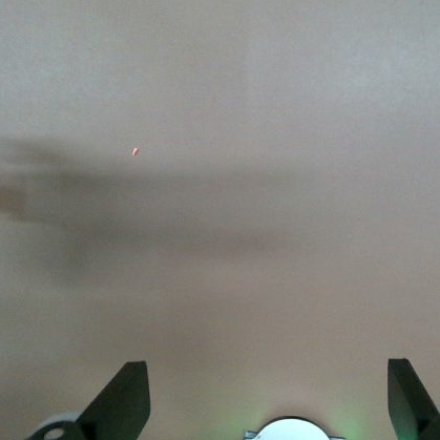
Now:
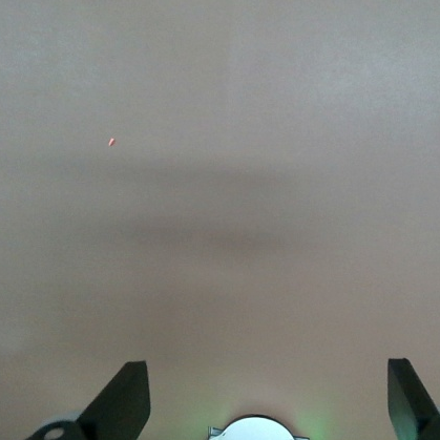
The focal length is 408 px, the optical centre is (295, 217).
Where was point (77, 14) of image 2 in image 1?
[96, 27]
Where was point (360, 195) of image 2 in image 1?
[385, 192]
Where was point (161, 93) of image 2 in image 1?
[181, 100]
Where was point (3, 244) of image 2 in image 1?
[35, 257]
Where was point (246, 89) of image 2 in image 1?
[265, 91]
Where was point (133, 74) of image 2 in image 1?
[153, 82]
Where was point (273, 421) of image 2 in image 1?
[307, 422]
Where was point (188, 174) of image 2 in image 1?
[212, 179]
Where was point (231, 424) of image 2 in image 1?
[266, 427]
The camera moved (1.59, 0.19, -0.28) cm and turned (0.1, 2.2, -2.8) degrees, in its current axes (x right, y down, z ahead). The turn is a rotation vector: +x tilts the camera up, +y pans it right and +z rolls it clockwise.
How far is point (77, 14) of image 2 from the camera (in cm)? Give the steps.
Same point in image 1: (96, 27)
Lens distortion: small
Corrected for the turn = (96, 27) rotated by (-0.1, -2.2, 2.8) degrees = (86, 14)
Disparity in x = 86 - 77 = 9 px, too small to triangulate
Depth ≈ 58.5 cm
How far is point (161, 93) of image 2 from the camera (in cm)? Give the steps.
Same point in image 1: (181, 100)
Lens distortion: small
Corrected for the turn = (181, 100) rotated by (-0.1, -2.2, 2.8) degrees = (170, 94)
Disparity in x = 170 - 161 = 9 px, too small to triangulate
Depth ≈ 60.7 cm
